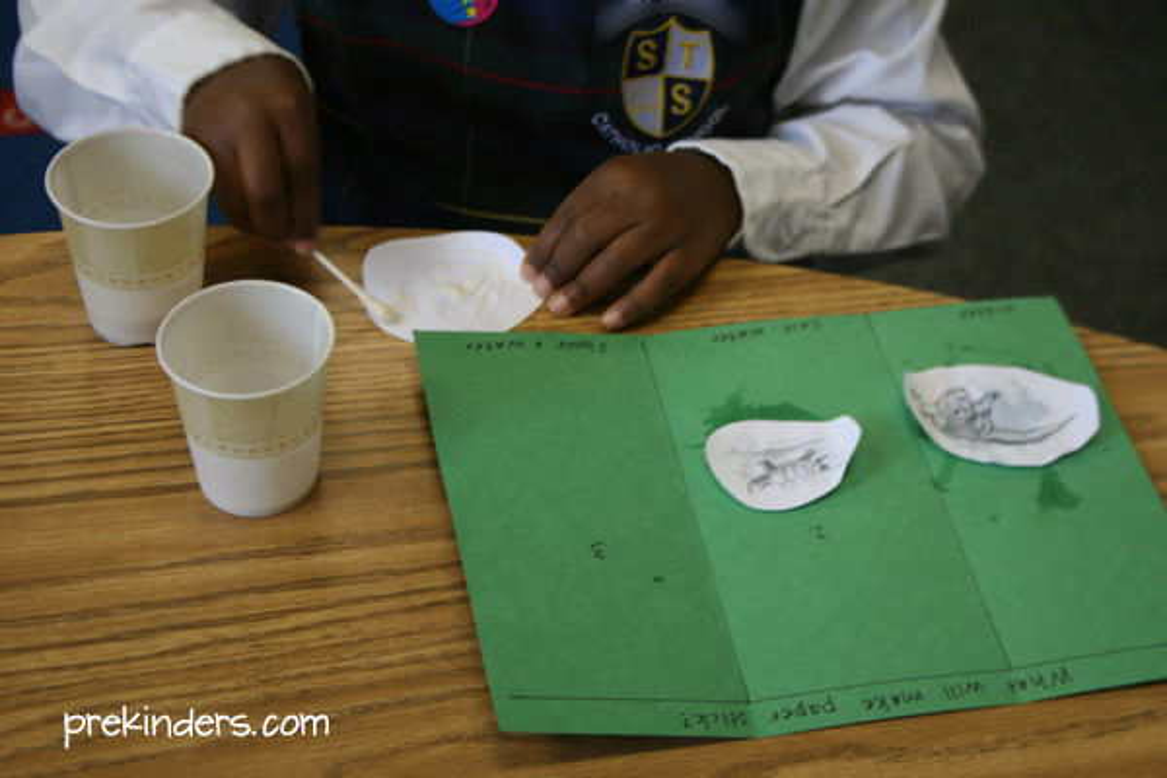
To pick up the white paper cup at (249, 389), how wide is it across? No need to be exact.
6cm.
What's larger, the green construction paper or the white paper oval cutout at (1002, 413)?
The green construction paper.
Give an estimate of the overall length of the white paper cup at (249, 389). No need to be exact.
9cm.
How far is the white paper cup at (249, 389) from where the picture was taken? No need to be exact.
66cm.
